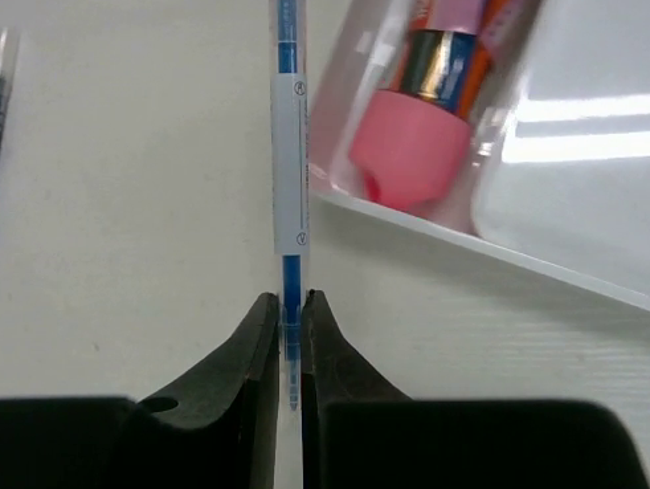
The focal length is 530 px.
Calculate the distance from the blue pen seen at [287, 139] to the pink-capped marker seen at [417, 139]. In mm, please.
65 millimeters
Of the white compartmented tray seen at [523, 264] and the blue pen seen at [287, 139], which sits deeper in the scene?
the white compartmented tray
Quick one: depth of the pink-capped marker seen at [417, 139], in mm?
185 millimeters
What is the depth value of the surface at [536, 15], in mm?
186 millimeters
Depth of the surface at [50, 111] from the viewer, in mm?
290 millimeters
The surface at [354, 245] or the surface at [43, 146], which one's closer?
the surface at [354, 245]
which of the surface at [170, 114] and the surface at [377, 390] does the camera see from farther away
the surface at [170, 114]
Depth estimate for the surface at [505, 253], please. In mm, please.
212 millimeters
